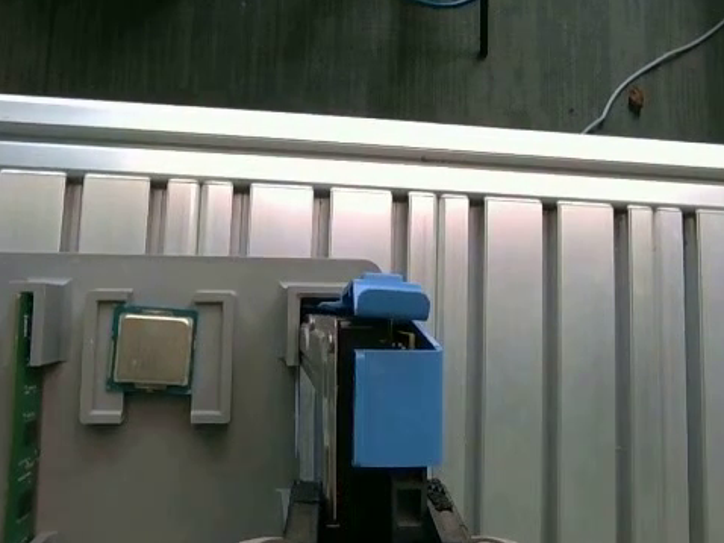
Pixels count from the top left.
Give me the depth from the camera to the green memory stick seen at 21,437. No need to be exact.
10 inches
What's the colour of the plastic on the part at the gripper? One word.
Blue
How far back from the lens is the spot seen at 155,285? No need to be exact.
11 inches
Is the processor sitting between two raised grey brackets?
Yes, it is.
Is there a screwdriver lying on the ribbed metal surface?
No, none there.
